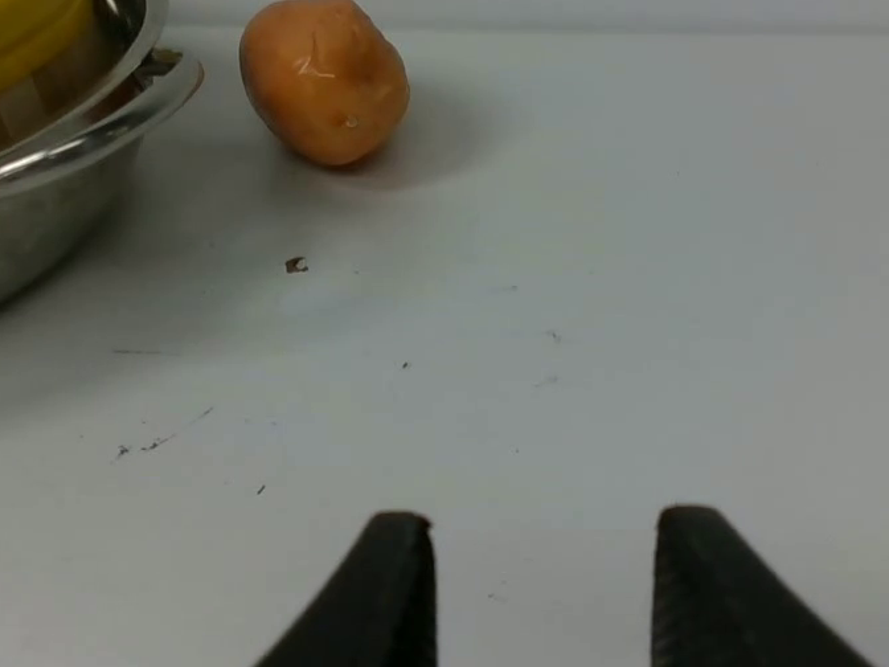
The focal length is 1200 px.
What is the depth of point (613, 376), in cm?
37.2
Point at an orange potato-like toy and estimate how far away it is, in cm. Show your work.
Location: (327, 90)
Opposite edges: (264, 8), (381, 146)
Span in the image = sqrt((381 - 264)^2 + (146 - 8)^2) = 181 px
Real span ≈ 7.0 cm
Depth = focal length * real span / span in the image = 1200 * 7.0 / 181 = 46.4 cm
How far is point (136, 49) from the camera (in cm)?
40.5
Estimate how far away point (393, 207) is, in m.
0.46
